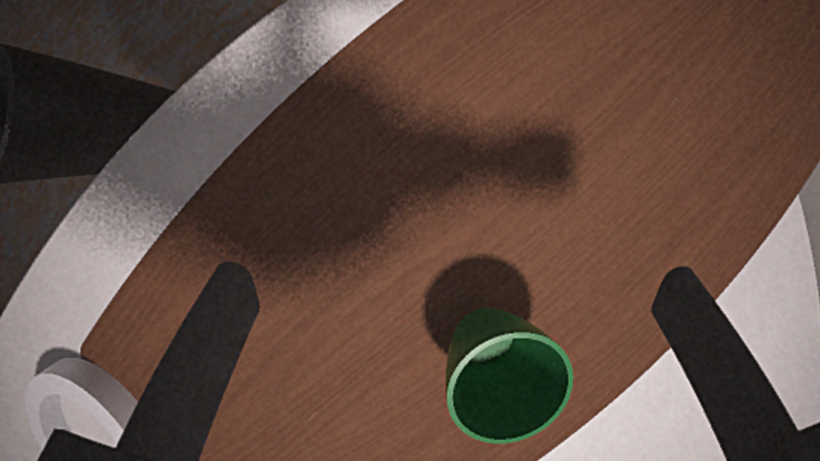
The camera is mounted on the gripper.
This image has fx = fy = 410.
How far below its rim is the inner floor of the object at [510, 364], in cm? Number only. 5
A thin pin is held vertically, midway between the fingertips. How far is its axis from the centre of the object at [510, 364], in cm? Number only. 6
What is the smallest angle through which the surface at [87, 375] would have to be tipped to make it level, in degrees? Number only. 90
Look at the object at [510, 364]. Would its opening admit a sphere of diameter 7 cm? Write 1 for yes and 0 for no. 0
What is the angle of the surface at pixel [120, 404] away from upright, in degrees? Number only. 0
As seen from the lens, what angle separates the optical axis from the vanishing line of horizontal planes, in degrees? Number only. 81
